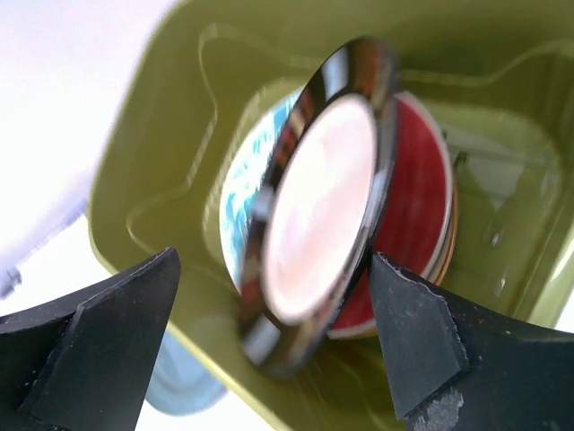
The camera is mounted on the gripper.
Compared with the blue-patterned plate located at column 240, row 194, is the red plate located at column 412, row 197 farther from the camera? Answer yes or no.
no
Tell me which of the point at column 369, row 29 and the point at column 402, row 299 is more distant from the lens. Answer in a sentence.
It's the point at column 369, row 29.
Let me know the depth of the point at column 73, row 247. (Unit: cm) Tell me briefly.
69.1 centimeters.
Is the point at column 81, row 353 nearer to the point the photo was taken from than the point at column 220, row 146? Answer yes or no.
yes
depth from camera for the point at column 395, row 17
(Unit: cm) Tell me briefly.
Estimated at 24.8 centimeters.
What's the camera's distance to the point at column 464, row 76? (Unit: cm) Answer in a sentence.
It's roughly 26.8 centimeters from the lens.
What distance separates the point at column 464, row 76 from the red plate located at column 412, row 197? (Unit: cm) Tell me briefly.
Estimated: 12.6 centimeters.
